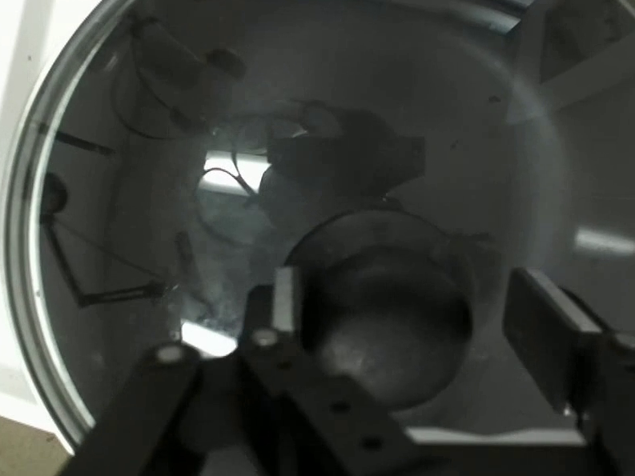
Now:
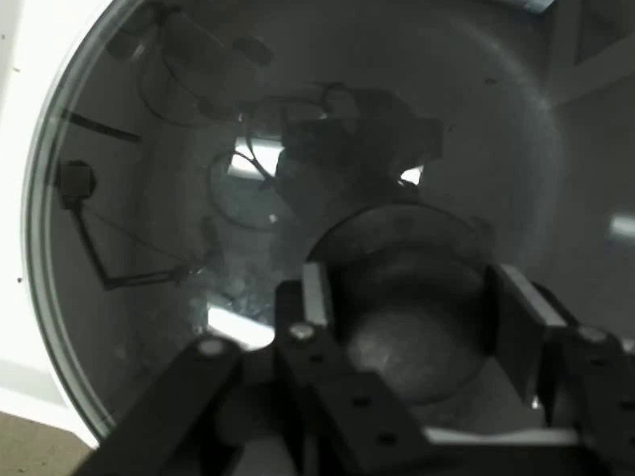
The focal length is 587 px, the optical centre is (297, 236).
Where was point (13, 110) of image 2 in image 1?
hidden
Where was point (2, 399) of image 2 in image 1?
[19, 411]
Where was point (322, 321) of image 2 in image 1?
on the gripper
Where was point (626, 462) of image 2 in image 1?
on the gripper
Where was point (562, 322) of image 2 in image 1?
on the gripper
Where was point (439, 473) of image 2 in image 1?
on the gripper
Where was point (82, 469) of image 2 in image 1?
on the gripper
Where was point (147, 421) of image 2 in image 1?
on the gripper
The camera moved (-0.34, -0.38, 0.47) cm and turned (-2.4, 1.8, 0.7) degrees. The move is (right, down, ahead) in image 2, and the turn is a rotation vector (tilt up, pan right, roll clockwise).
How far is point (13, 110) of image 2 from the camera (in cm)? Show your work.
Match in image 1: hidden, so can't triangulate
Estimated depth ≈ 29.9 cm
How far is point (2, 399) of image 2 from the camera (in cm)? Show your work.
Match in image 1: (19, 411)
Lens distortion: small
Corrected for the turn = (19, 411) rotated by (2.4, -1.8, -0.7) degrees = (2, 391)
Shift in y = 391 - 399 = -8 px, too small to triangulate
Estimated depth ≈ 32.2 cm
